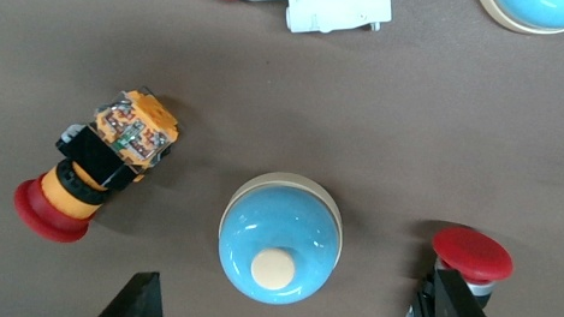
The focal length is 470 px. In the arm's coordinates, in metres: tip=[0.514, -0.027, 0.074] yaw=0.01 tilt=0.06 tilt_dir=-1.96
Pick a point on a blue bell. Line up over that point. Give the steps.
Blue bell: at (279, 239)
Spot straight below the gripper: (306, 221)
Offset right in the image ≈ -0.012 m
Offset up in the image ≈ -0.007 m
Image right, in the arm's axes = (cos(yaw), sin(yaw)) = (cos(0.01), sin(0.01)) = (1.000, 0.010)
Image up, in the arm's axes = (-sin(yaw), cos(yaw)) = (-0.010, 1.000)
Move = offset right × image right + offset up × image up = -0.012 × (1.000, 0.010) + (-0.007) × (-0.010, 1.000) = (-0.012, -0.007) m
Goal = tip + move = (0.514, -0.027) + (-0.012, -0.007) = (0.502, -0.034) m
Length of the move = √((-0.012)² + (-0.007)²) = 0.014 m
Lined up before the move (within 0.02 m)? 0.014 < 0.02, so yes
